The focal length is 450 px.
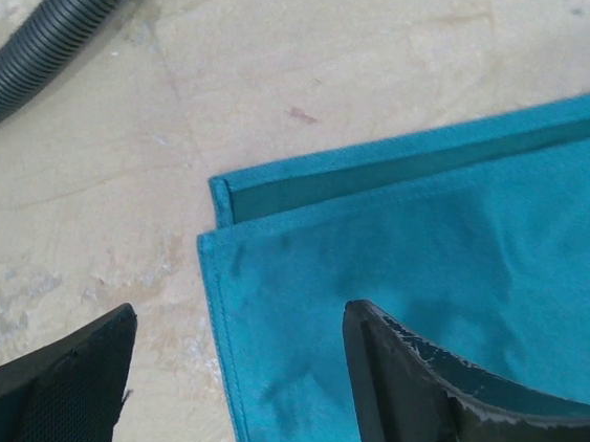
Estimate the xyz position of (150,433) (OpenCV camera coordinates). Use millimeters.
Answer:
(-75, 110, 224)

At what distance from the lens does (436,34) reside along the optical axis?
0.179m

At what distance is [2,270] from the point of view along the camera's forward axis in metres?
0.255

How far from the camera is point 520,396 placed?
0.258 ft

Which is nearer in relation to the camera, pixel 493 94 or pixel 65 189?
pixel 493 94

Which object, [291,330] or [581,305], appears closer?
[581,305]

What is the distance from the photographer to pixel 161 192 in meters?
0.219

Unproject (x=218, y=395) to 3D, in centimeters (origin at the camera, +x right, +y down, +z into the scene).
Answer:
(-3.7, 8.4, 21.2)

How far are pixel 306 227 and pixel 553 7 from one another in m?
0.121

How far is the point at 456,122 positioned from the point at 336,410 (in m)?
0.129

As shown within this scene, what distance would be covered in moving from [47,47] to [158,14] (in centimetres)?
5.7

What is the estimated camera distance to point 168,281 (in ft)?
0.719

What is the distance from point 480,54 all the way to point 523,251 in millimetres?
76

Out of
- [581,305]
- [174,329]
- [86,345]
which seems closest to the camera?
[86,345]

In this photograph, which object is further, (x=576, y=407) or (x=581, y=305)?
(x=581, y=305)

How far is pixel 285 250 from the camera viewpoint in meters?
0.199

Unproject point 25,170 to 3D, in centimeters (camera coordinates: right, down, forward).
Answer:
(-15.3, -2.9, 24.7)

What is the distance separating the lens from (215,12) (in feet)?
0.682

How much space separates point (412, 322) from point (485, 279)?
3.3 cm

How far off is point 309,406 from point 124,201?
0.135 meters

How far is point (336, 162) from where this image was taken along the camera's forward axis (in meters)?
0.192

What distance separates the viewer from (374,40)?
0.611ft

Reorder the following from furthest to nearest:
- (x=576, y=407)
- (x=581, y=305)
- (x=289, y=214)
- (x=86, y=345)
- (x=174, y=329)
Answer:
(x=174, y=329) > (x=289, y=214) > (x=581, y=305) > (x=86, y=345) > (x=576, y=407)
